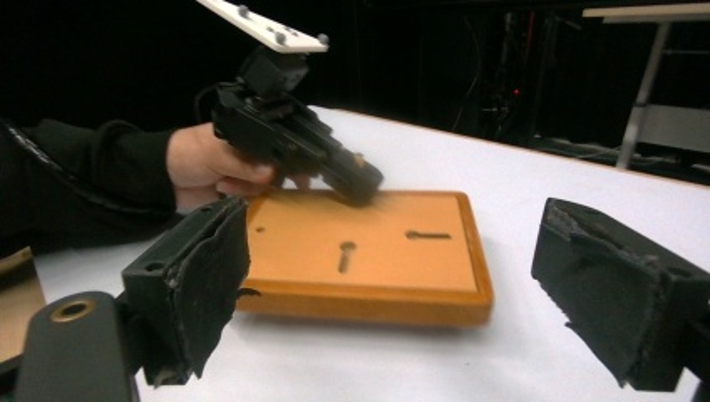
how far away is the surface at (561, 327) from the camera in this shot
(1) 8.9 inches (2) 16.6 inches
1
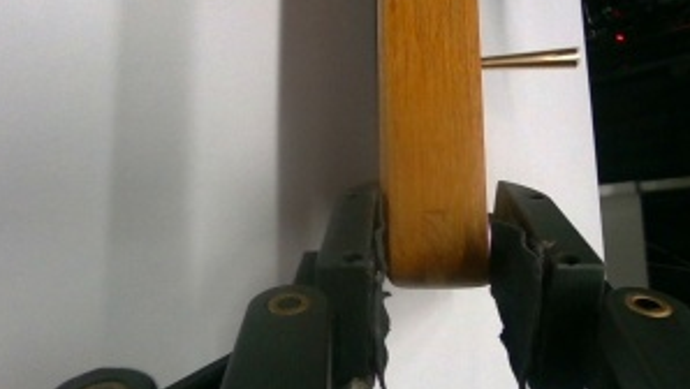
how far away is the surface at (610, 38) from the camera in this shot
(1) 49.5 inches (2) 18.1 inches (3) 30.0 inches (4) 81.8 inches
4
